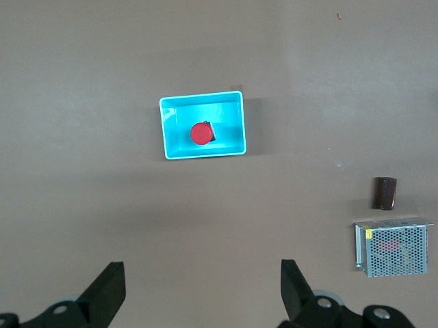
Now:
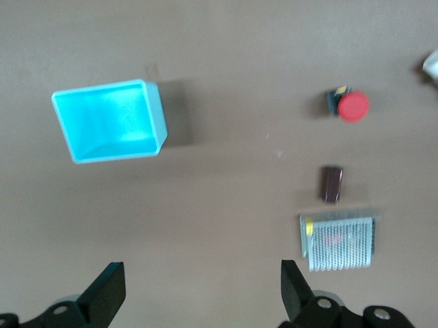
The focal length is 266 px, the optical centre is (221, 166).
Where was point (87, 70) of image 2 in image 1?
[183, 86]
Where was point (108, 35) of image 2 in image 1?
[206, 60]
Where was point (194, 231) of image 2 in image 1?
[255, 237]
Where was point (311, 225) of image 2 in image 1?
[369, 232]
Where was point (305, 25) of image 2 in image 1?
[364, 62]
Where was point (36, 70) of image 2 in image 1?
[139, 84]
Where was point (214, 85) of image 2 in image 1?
[288, 104]
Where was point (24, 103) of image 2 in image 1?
[121, 111]
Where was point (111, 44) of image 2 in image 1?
[207, 67]
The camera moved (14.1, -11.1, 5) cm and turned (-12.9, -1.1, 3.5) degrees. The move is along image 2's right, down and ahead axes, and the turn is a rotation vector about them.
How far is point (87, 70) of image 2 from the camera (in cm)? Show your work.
Same point in image 1: (183, 86)
Lens distortion: small
Without the rotation = (183, 86) rotated by (12.9, 1.1, -3.5) degrees = (177, 18)
Disparity in x = 177 - 87 = 90 px
Pixels from centre = 177 - 221 = -44 px
Depth = (focal length · move right - pixels from centre · move ahead) / disparity = (266 · 14.1 - (-44) · 5) / 90 = (3750.6 - (-220)) / 90 = 3970.6 / 90 = 44.1 cm
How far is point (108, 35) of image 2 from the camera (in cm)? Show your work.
Same point in image 1: (206, 60)
Lens distortion: small
Without the rotation = (206, 60) rotated by (12.9, 1.1, -3.5) degrees = (200, -16)
Disparity in x = 200 - 108 = 92 px
Pixels from centre = 200 - 221 = -21 px
Depth = (focal length · move right - pixels from centre · move ahead) / disparity = (266 · 14.1 - (-21) · 5) / 92 = (3750.6 - (-105)) / 92 = 3855.6 / 92 = 41.9 cm
